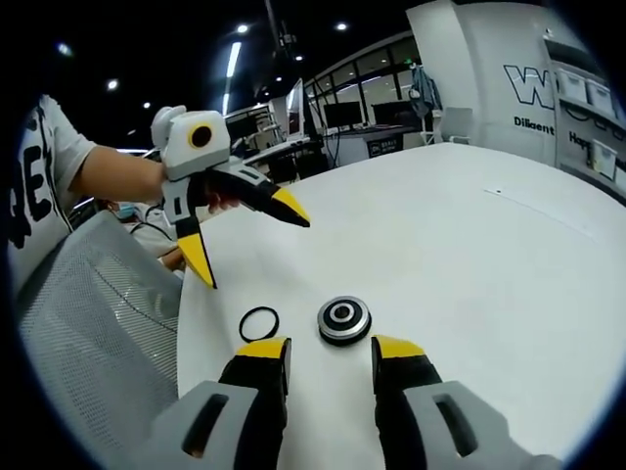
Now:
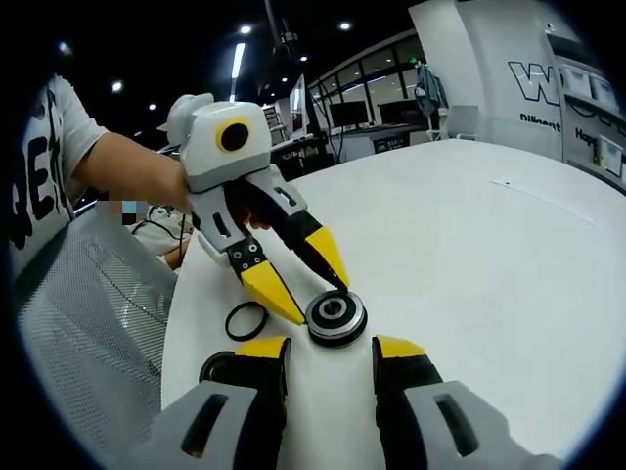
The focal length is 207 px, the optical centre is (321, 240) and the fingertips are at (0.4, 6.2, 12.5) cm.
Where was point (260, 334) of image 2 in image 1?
[272, 336]
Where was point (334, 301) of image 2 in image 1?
[342, 306]
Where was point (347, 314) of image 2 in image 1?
[355, 318]
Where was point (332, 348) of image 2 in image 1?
[338, 347]
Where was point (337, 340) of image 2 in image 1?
[344, 340]
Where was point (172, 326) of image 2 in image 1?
[184, 329]
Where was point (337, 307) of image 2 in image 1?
[346, 312]
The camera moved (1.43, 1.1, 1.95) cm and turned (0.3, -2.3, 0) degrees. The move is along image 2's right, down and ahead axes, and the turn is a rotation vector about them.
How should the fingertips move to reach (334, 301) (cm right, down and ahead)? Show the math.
In image 1: (342, 306)
Lens distortion: too large to triangulate
Depth by eye ≈ 14.3 cm
Right of the camera = (x - centre x) × depth / focal length = (334 - 321) × 14.3 / 207 = 0.9 cm
Down from the camera = (y - centre y) × depth / focal length = (301 - 240) × 14.3 / 207 = 4.2 cm
From the fingertips = (right, down, depth) - fingertips = (0.9, 4.2, 14.3) - (0.4, 6.2, 12.5) = (0.5, -2.0, 1.8) cm
Between the fingers? no
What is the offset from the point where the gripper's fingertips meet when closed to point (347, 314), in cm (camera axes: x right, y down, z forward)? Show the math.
In image 1: (355, 318)
Lens distortion: small
Corrected for the turn = (355, 318) rotated by (-0.3, 2.3, 0) degrees = (364, 320)
Disparity in x = 364 - 347 = 17 px
Pixels from centre = 364 - 321 = 43 px
Depth = (focal length × move right - pixels from centre × move ahead) / disparity = (207 × 1.43 - 43 × 1.95) / 17 = (296.01 - 83.85) / 17 = 212.16 / 17 = 12.5 cm
Right of the camera ≈ 1.6 cm
Down from the camera ≈ 4.7 cm
From the fingertips = (right, down, depth) - fingertips = (1.6, 4.7, 12.5) - (0.4, 6.2, 12.5) = (1.2, -1.5, 0.0) cm
Between the fingers? maybe
